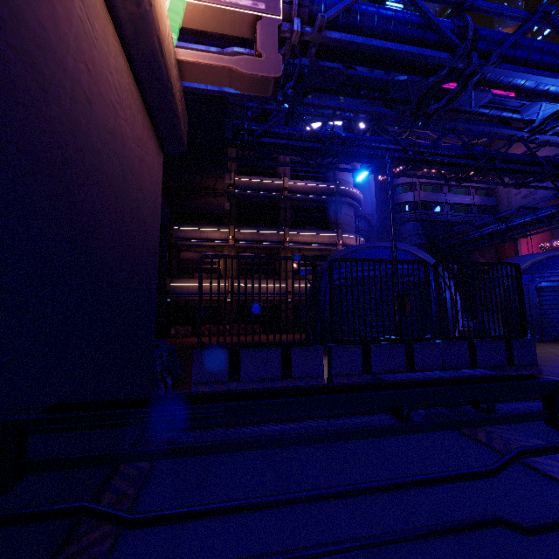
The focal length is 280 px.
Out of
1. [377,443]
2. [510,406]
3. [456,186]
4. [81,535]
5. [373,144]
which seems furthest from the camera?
[456,186]

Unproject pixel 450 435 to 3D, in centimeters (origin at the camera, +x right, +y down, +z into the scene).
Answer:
(245, 223, 400)

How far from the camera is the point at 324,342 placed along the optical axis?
13.4 metres

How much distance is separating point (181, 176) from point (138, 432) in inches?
637

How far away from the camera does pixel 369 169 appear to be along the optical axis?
26.8 feet

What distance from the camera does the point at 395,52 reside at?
732cm

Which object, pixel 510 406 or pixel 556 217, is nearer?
pixel 510 406

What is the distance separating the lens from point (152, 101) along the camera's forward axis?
412cm

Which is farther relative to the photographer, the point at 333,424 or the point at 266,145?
the point at 266,145

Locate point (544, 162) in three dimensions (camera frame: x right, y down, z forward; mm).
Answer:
(17131, -7535, 18062)

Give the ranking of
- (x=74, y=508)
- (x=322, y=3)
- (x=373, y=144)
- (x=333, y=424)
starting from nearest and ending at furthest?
(x=74, y=508)
(x=333, y=424)
(x=322, y=3)
(x=373, y=144)

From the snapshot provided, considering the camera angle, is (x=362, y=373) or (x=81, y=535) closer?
(x=81, y=535)

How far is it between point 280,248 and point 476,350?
20.2m

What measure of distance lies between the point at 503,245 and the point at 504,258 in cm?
173

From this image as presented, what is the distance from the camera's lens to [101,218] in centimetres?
273

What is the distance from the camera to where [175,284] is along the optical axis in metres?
22.7

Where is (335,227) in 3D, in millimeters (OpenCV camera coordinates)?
(5395, -4977, 26766)

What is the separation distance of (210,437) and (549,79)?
12.8 metres

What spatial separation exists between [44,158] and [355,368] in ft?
18.3

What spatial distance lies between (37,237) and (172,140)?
4.08m

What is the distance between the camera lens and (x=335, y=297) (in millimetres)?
13234

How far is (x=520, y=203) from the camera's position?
41344 millimetres

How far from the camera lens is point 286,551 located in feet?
3.85
